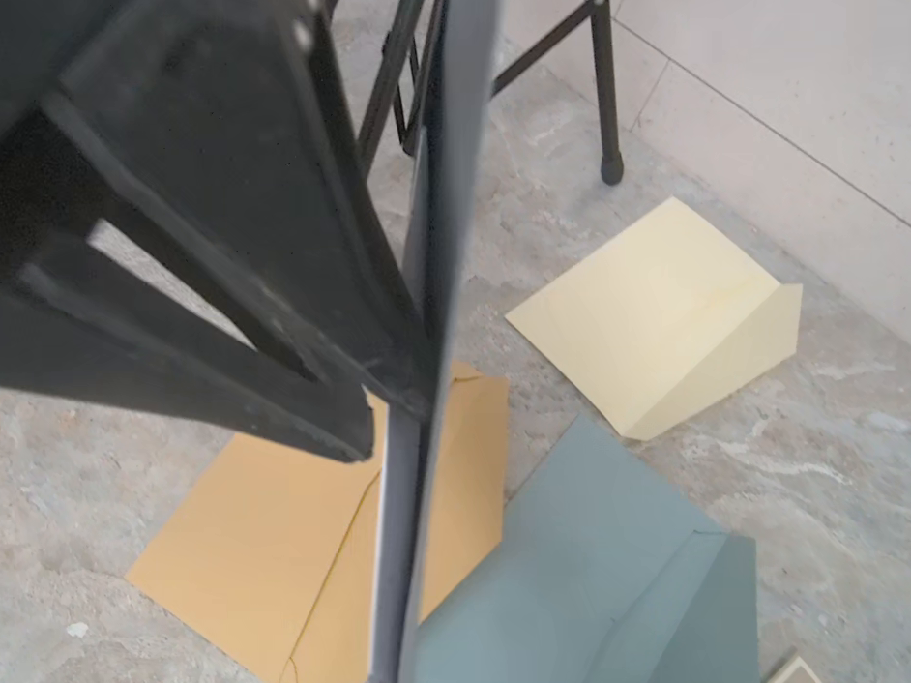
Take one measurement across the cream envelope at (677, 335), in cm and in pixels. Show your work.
Physical size ≈ 14.1 cm
Opposite edges: (610, 241), (722, 398)
Size in pixels = √((722 - 610)² + (398 - 241)²) = 193 px
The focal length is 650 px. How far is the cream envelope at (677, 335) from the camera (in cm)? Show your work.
Depth = focal length × physical size / size in pixels = 650 × 14.1 / 193 = 47.5 cm
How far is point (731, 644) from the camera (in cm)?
37.0
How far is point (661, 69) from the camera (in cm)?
55.8
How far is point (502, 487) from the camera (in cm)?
39.7
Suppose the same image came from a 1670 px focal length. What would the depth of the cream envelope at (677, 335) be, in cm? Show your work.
Depth = focal length × physical size / size in pixels = 1670 × 14.1 / 193 = 122.0 cm
